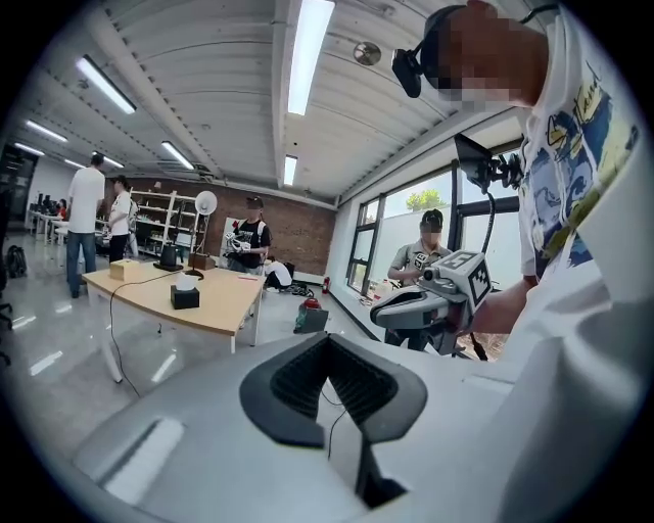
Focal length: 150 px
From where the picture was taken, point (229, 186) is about 3.82 m away.
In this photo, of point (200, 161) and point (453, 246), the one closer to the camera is point (453, 246).
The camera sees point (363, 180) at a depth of 3.19 m.
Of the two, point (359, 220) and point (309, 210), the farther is point (309, 210).
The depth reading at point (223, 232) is 4.04 m.
